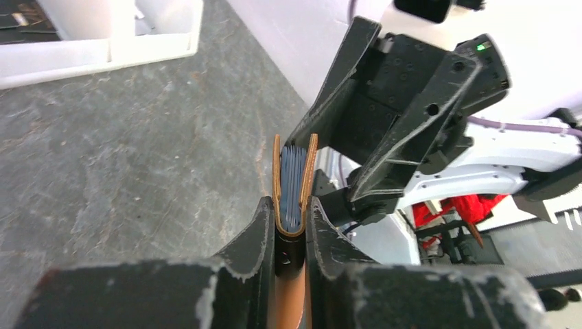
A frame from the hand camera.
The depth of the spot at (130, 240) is 0.263 m.
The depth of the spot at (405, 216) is 1.038 m.
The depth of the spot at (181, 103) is 0.379 m.
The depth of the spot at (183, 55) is 0.370 m.
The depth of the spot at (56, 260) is 0.215 m.
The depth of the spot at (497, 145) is 0.371 m.
